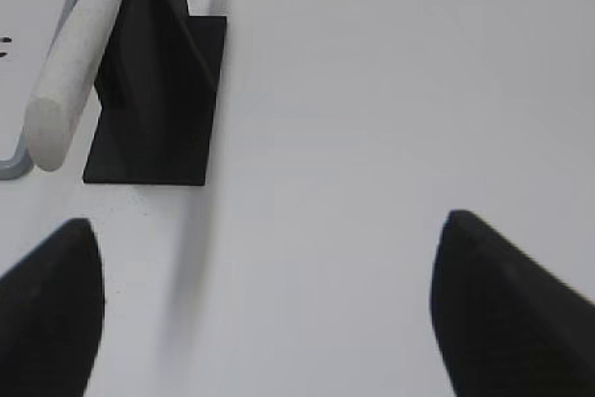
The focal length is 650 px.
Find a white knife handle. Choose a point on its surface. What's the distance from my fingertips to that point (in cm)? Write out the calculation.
Where the fingertips would meet: at (270, 267), depth ≈ 12.1 cm
White knife handle: at (60, 92), depth ≈ 26.7 cm
Ahead = object depth − fingertip depth = 26.7 − 12.1 = 14.6 cm
Right of the fingertips ≈ -8.8 cm
Down from the fingertips ≈ -4.1 cm
Distance = √(ahead² + right² + down²) = √(14.6² + (-8.8)² + (-4.1)²) = 17.5 cm
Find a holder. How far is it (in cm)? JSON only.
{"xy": [161, 68], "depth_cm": 41.0}
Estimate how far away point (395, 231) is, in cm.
39.1
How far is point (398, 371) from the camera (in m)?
0.340
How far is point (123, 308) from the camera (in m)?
0.365
